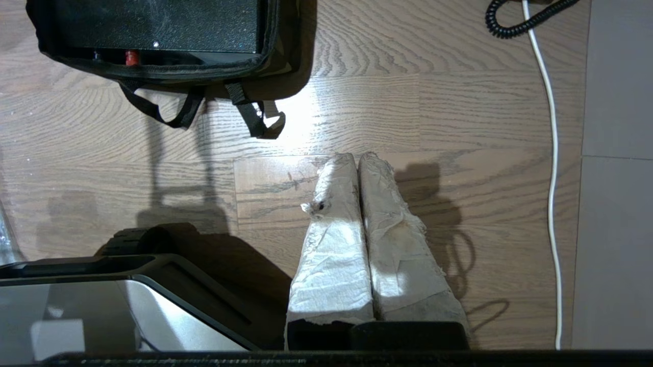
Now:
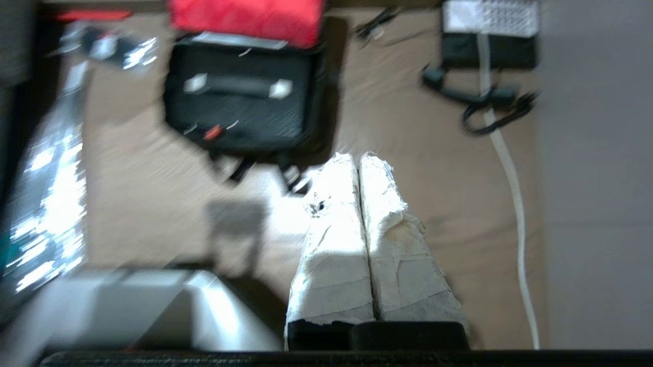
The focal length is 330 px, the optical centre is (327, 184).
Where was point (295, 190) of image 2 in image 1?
[261, 133]
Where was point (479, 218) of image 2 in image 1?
[504, 150]
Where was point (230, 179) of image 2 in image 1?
[175, 123]
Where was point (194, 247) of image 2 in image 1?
[148, 210]
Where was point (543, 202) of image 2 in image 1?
[588, 123]
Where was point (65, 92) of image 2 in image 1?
out of view
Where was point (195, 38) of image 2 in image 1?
out of view
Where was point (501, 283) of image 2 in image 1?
[525, 226]
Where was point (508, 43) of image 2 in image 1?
out of view
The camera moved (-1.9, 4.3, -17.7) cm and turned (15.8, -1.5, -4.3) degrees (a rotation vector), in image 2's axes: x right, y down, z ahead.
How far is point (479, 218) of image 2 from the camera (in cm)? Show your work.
In image 1: (504, 150)
Lens distortion: small
Without the rotation = (504, 150) rotated by (-15.8, 1.5, 4.3) degrees = (517, 256)
Parallax in x = 517 − 479 = 38 px
Pixels from centre = 517 − 327 = 190 px
Depth = (focal length × move right − pixels from centre × move ahead) ÷ parallax = (330 × (-1.9) − 190 × (-17.7)) ÷ 38 = (-627 − (-3363)) ÷ 38 = 2736 ÷ 38 = 72.0 cm
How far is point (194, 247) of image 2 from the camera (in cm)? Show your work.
In image 1: (148, 210)
Lens distortion: small
Without the rotation = (148, 210) rotated by (-15.8, 1.5, 4.3) degrees = (144, 291)
Parallax in x = 144 − 194 = -50 px
Pixels from centre = 144 − 327 = -183 px
Depth = (focal length × move right − pixels from centre × move ahead) ÷ parallax = (330 × (-1.9) − (-183) × (-17.7)) ÷ (-50) = (-627 − 3239.1) ÷ (-50) = -3866.1 ÷ (-50) = 77.3 cm
